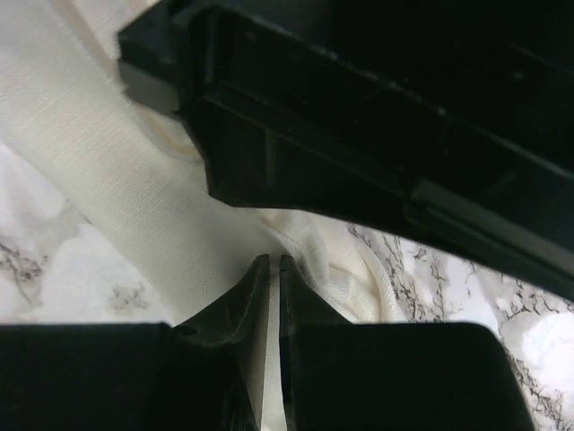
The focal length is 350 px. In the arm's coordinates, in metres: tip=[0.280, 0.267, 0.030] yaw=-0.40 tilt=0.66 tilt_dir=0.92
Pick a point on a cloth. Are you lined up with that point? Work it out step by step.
Cloth: at (68, 120)
Spot straight below the gripper: (272, 257)
Error right in the image ≈ -0.077 m
Error up in the image ≈ 0.060 m
Image right, in the arm's axes = (cos(yaw), sin(yaw)) = (cos(-0.40), sin(-0.40)) = (0.921, -0.389)
Image up, in the arm's axes = (-sin(yaw), cos(yaw)) = (0.389, 0.921)
Move = error right × image right + error up × image up = -0.077 × (0.921, -0.389) + 0.060 × (0.389, 0.921) = (-0.048, 0.085) m
New position = tip + move = (0.280, 0.267) + (-0.048, 0.085) = (0.232, 0.352) m
Length of the move = √((-0.048)² + 0.085²) = 0.098 m
Lined up (within 0.02 m)? 0.098 ≥ 0.02, so no
